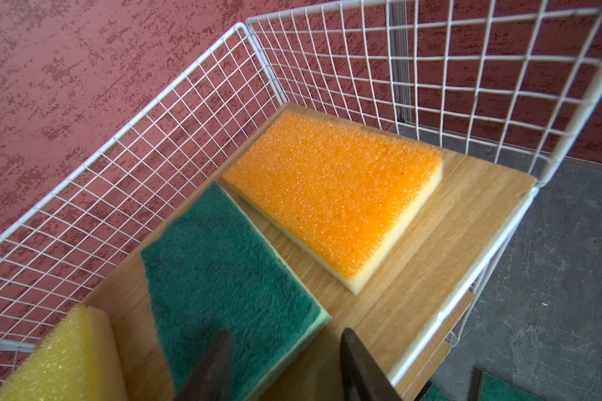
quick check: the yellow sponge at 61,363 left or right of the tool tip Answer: Left.
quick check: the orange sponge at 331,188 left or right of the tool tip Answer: Right.
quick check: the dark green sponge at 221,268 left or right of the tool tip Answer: Left.
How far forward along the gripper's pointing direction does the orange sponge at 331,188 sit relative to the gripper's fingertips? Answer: 5.2 centimetres.
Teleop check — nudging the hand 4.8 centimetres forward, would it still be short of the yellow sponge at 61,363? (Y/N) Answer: N.
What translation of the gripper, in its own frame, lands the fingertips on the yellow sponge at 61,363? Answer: 12.4 centimetres to the left, 4.4 centimetres down and 2.2 centimetres forward.
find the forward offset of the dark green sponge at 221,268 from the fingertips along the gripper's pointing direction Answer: 3.4 centimetres.
